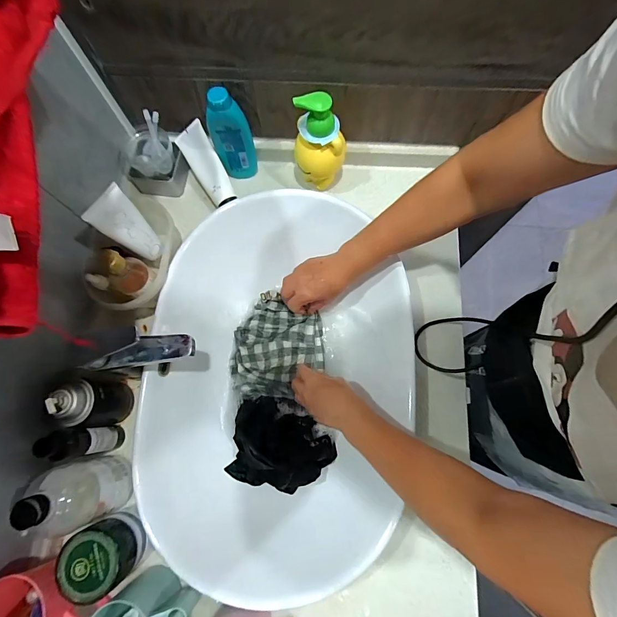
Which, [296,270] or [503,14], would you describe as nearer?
[503,14]

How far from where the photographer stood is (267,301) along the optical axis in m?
0.622

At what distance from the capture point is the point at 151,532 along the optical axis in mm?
428

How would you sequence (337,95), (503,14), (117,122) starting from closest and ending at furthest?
(503,14), (337,95), (117,122)

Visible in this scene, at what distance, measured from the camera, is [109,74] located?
1.679 ft

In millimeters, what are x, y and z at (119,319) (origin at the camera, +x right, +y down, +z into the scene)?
(-314, 19, 552)

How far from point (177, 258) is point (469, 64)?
1.636 ft

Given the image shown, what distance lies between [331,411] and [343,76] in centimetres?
47.9

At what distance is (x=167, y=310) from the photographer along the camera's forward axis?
545mm

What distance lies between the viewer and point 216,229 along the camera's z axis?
1.824 feet

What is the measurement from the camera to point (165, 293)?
543mm

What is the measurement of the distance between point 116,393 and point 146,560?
242 mm

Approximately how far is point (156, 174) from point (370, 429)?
0.554m

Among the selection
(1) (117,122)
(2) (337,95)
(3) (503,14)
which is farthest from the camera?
(1) (117,122)

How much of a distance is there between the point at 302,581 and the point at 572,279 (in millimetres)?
454

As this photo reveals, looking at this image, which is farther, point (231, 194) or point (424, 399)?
point (231, 194)

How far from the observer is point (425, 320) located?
54.8cm

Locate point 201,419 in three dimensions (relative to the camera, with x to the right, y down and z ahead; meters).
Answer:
(-0.176, 0.183, 0.546)

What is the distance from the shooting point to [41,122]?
0.510 metres

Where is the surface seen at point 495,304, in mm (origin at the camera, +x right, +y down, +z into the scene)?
(710, -12, 1287)

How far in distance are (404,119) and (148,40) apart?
38.7 cm

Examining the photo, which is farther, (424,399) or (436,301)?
(436,301)

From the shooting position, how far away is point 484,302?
4.276ft
